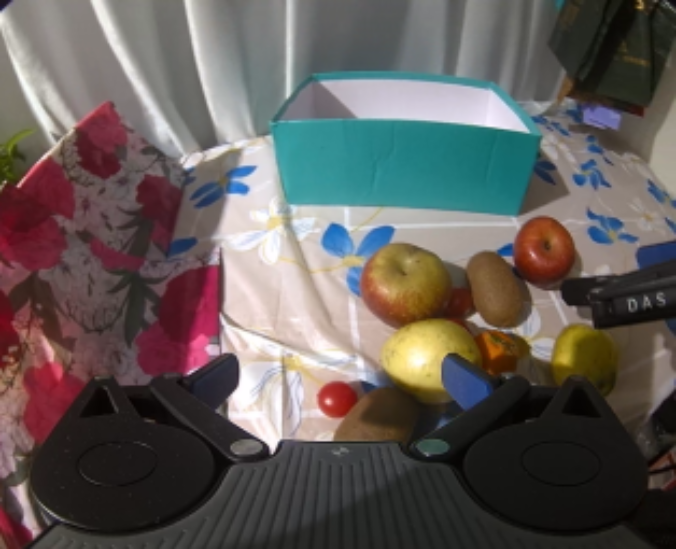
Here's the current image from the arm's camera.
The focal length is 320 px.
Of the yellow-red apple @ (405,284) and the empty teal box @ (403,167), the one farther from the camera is the empty teal box.
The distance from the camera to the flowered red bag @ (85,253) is twenty-four centimetres.
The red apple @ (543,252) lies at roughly twenty-four centimetres from the camera.
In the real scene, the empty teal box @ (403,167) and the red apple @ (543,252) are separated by sixteen centimetres, point to point.
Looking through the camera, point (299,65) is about forty-two centimetres away.
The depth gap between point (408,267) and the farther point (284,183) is twelve centimetres.
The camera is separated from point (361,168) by thirty-two centimetres.
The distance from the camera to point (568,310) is twenty-five centimetres.
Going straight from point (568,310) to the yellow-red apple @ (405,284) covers eighteen centimetres.
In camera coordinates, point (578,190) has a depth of thirty-six centimetres.
